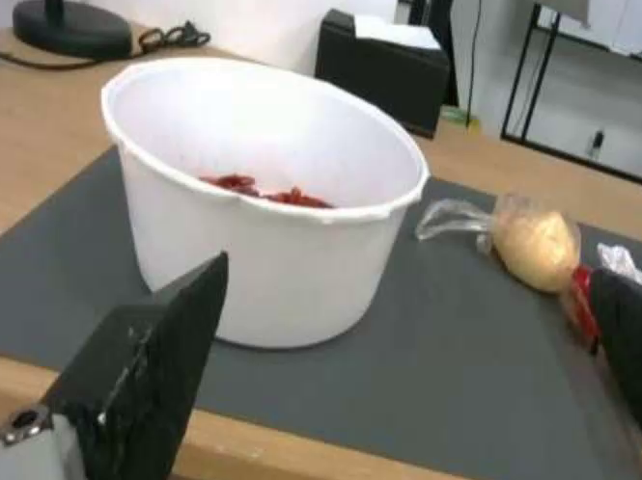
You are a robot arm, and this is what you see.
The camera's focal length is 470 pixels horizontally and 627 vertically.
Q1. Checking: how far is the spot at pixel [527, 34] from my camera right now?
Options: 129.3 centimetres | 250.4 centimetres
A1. 250.4 centimetres

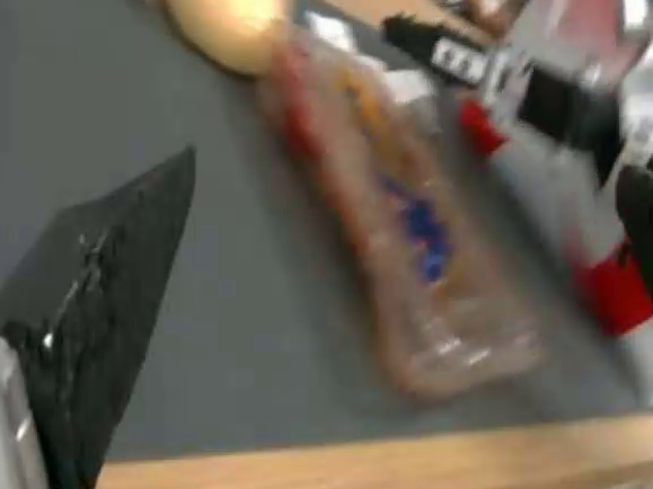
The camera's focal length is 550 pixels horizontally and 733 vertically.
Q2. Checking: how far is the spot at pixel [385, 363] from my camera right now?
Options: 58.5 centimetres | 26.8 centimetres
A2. 26.8 centimetres

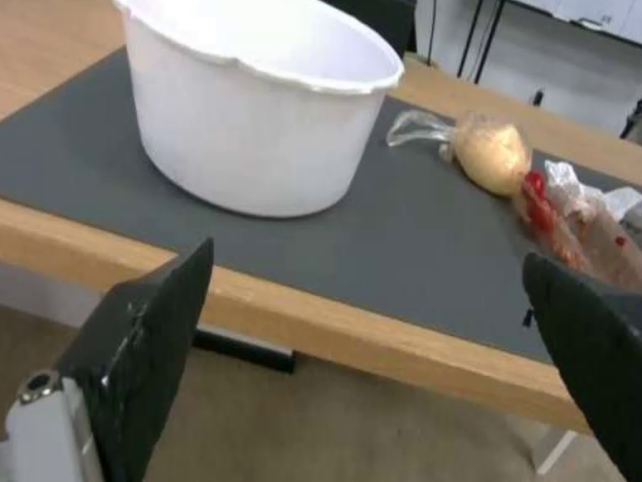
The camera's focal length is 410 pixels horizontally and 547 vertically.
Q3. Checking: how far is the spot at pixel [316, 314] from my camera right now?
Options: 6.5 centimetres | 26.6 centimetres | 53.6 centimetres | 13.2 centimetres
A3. 26.6 centimetres

